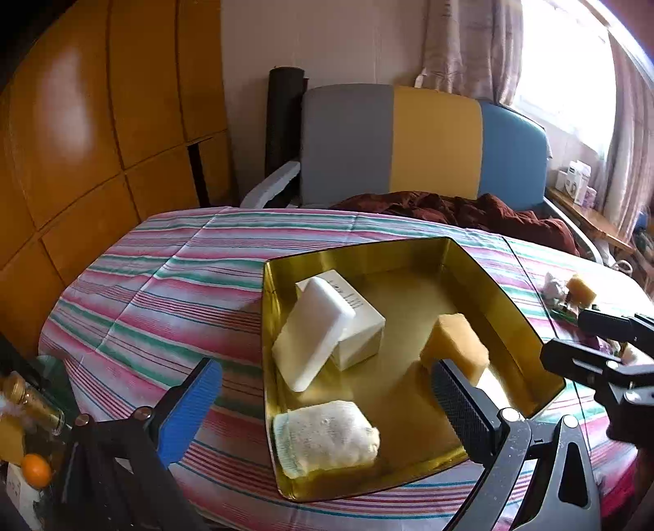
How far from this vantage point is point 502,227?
0.639m

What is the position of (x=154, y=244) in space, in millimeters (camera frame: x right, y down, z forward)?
(-401, -98, 485)

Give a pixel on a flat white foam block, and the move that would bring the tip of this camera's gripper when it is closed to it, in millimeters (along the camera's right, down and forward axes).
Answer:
(313, 331), offset (-10, 4, 78)

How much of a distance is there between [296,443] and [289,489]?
42 mm

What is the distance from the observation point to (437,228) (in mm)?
475

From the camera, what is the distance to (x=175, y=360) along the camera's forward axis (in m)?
0.258

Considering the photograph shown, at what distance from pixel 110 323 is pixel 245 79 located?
1.346m

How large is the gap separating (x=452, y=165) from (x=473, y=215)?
0.839 feet

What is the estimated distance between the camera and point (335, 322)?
0.640ft

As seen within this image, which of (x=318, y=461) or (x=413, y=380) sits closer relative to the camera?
(x=318, y=461)

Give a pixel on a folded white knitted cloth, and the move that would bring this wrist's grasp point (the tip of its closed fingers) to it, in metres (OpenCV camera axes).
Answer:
(327,439), offset (0.002, 0.074, 0.023)

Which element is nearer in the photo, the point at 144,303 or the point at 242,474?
the point at 242,474

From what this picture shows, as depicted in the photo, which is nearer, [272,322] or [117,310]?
[272,322]

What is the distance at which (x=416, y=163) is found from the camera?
863 mm

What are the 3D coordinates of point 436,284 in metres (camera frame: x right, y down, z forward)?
(0.162, -0.001, 0.341)

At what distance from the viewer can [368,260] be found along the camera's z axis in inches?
13.74

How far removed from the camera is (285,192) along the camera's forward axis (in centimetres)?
106.6

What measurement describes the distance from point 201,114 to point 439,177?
1.121 metres

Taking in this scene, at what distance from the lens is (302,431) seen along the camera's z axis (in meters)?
0.160
